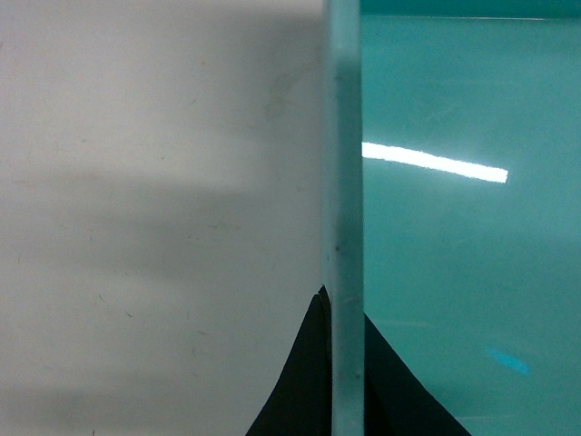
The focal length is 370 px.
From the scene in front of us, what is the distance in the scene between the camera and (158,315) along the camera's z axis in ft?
0.485

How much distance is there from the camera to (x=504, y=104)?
0.144m

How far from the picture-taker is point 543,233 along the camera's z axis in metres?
0.148

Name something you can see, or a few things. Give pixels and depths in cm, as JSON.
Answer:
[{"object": "white tabletop", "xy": [137, 227], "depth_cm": 15.2}]

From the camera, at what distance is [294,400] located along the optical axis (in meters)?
0.065

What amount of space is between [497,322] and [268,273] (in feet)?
0.313

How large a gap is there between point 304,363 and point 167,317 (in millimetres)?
92

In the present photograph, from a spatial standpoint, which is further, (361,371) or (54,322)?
(54,322)

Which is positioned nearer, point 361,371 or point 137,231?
point 361,371

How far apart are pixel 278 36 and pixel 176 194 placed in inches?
3.16

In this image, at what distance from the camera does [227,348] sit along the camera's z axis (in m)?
0.154

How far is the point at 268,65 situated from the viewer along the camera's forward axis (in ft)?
0.516

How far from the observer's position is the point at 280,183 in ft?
0.517

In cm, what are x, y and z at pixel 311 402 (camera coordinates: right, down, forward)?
(0.2, 3.1, 6.5)

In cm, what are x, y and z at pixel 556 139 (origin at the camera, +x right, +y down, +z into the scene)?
(10.2, -3.5, 14.6)

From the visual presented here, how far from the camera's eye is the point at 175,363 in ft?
0.500

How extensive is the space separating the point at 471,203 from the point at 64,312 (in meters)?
0.173
